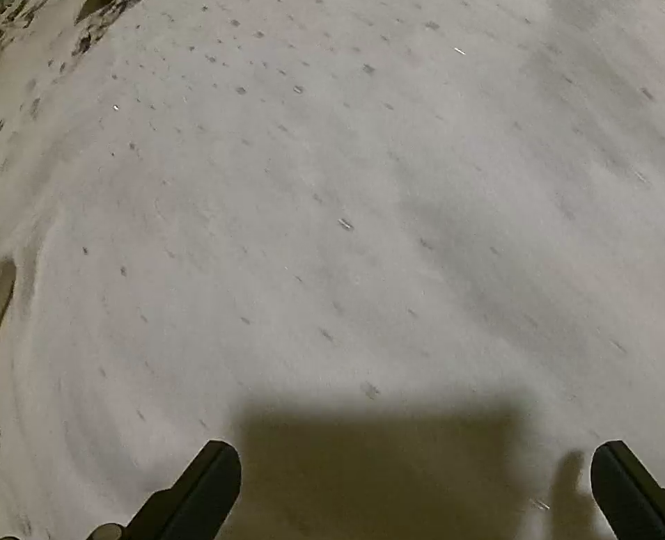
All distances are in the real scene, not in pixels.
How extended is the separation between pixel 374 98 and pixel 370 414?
0.142m

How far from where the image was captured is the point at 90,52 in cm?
36.8

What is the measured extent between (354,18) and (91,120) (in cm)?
23.5

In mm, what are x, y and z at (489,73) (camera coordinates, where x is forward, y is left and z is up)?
(172, -67, 92)

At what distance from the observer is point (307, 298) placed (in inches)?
6.89

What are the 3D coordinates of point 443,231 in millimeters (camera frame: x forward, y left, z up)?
(158, -42, 15)

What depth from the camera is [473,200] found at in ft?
0.512

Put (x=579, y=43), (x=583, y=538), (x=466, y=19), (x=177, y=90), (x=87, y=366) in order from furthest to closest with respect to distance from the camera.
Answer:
(x=177, y=90), (x=87, y=366), (x=466, y=19), (x=579, y=43), (x=583, y=538)

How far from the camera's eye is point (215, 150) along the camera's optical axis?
0.227 metres

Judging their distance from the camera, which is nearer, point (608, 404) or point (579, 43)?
point (608, 404)

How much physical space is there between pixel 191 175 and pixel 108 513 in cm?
21.1

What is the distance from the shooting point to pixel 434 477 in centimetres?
14.0

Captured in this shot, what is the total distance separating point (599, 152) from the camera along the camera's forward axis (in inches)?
5.44

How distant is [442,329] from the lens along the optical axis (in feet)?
0.494

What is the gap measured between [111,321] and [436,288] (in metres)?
0.182

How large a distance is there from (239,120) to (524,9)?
0.539 feet

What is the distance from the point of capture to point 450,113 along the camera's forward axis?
17.2 centimetres

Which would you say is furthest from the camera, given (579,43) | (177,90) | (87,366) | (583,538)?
(177,90)

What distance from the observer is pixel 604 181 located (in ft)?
0.443

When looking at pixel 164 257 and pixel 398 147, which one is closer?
pixel 398 147

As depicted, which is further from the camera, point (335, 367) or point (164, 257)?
point (164, 257)

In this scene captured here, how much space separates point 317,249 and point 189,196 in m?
0.091

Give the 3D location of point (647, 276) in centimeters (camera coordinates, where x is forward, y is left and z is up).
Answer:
(12.2, -11.0, 0.0)
